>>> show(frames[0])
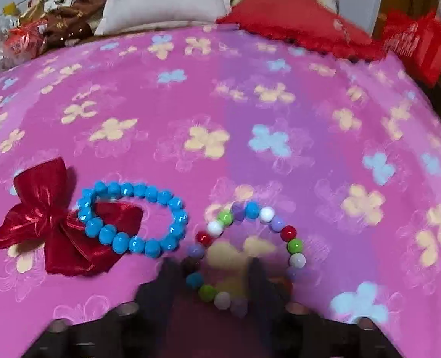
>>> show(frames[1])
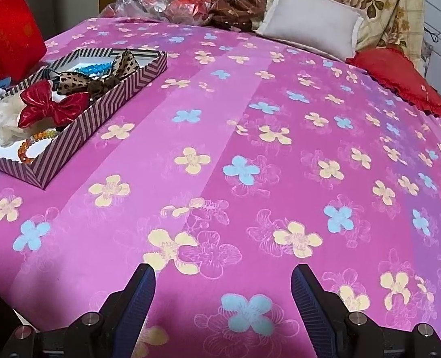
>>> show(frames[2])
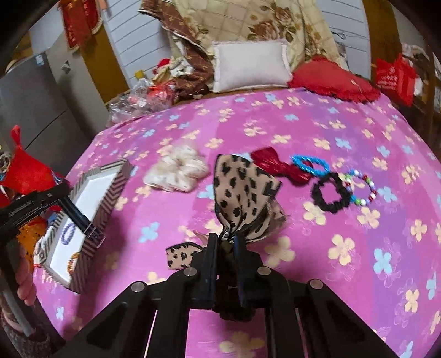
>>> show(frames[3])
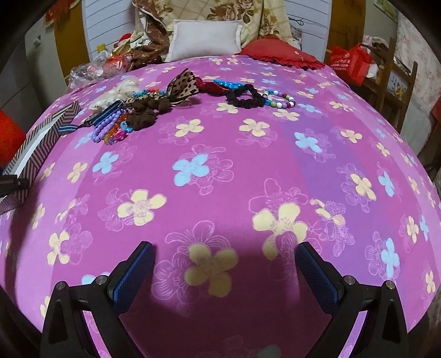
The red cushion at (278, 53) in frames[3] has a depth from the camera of twenty inches.
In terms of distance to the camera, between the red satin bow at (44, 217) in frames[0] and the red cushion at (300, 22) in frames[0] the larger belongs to the red cushion.
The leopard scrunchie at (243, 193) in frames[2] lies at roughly five inches from the camera.
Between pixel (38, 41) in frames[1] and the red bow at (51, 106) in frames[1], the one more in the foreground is the red bow at (51, 106) in frames[1].
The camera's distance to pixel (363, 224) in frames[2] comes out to seven inches.
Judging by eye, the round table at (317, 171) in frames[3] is six inches from the camera.
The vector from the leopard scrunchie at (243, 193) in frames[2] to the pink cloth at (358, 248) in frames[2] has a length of seven inches.
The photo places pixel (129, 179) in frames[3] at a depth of six inches.
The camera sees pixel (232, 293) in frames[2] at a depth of four inches.
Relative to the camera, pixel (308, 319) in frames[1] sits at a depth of three inches.
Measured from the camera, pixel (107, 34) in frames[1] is twenty-four inches away.
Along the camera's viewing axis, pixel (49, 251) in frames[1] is seven inches out.
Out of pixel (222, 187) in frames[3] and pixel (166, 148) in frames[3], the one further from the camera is pixel (166, 148) in frames[3].
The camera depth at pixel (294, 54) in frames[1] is twenty-five inches.
